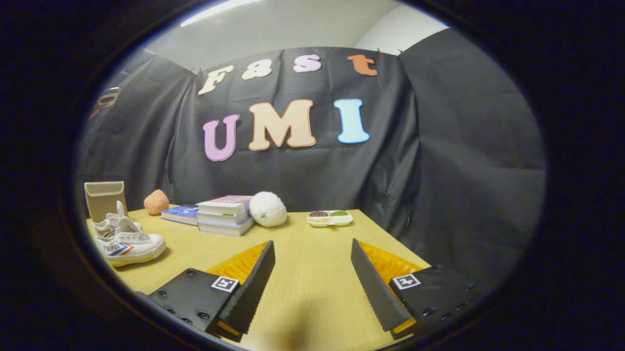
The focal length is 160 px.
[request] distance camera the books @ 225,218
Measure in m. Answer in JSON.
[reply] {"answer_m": 0.423}
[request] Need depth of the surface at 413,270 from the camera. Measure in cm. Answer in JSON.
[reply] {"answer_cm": 8.0}
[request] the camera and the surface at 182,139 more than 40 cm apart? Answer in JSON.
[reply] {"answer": true}
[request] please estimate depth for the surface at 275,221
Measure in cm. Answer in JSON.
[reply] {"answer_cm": 50.5}
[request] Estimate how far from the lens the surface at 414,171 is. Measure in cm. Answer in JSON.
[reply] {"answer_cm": 78.1}
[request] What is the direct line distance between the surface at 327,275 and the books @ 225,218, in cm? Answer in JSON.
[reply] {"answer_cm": 35.4}
